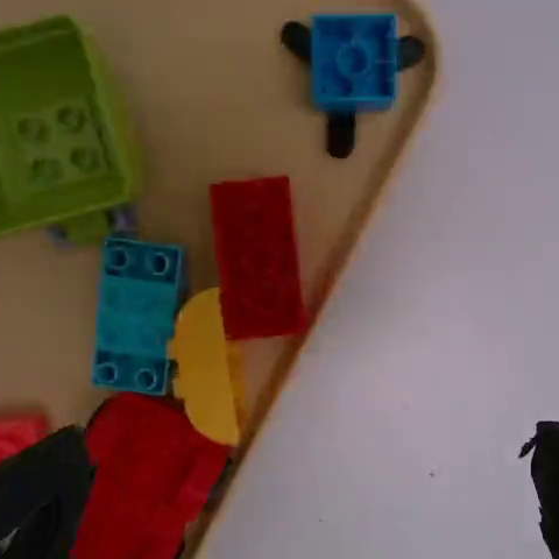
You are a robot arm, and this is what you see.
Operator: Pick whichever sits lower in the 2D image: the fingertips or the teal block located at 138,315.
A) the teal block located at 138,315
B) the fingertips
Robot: B
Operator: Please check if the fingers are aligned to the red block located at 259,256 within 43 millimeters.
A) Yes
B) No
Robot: A
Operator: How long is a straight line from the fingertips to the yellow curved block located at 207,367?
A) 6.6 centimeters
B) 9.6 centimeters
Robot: B
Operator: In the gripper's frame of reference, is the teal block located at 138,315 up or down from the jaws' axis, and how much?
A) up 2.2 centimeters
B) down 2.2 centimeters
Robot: B
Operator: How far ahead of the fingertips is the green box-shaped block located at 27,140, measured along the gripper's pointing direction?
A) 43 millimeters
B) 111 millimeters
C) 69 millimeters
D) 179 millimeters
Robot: B
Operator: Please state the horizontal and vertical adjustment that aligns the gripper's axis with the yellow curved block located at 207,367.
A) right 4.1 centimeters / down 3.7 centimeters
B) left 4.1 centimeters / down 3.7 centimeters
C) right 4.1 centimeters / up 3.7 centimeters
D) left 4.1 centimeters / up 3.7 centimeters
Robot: B
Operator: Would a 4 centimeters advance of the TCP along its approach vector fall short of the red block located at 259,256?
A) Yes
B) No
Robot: A
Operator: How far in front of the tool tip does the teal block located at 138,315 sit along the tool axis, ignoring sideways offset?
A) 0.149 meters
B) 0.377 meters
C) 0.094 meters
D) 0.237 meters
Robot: C
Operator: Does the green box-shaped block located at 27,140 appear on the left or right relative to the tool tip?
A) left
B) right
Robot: A
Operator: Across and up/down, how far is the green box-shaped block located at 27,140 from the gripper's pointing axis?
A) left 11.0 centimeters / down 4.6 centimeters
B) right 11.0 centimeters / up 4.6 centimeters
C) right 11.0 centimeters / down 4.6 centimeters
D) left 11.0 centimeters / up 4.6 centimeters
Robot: D
